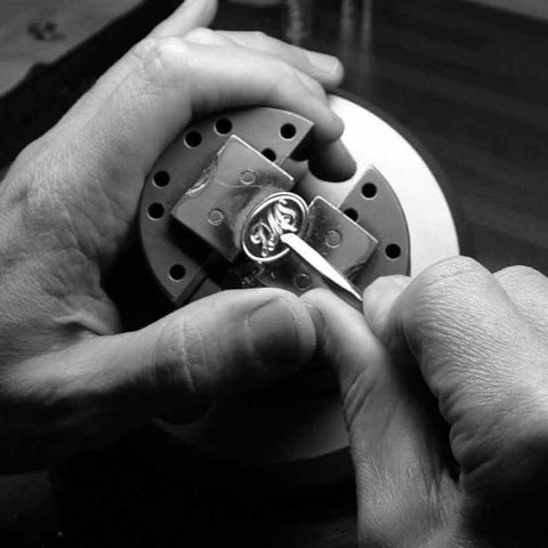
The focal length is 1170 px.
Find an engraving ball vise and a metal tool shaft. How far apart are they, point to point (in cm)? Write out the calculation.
Engraving ball vise: pixel (287, 243), depth ≈ 32.6 cm
Metal tool shaft: pixel (319, 264), depth ≈ 32.2 cm
Offset in the image plane ≈ 1.0 cm
Depth offset = 32.6 - 32.2 = 0.4 cm
Straight-line distance = √(offset in the image plane² + depth offset²) = √(1.0² + 0.4²) = 1.1 cm
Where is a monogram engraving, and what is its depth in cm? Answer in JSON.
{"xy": [273, 226], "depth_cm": 33.0}
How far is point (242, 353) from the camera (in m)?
0.31
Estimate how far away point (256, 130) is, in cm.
34.7
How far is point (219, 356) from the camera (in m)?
0.31
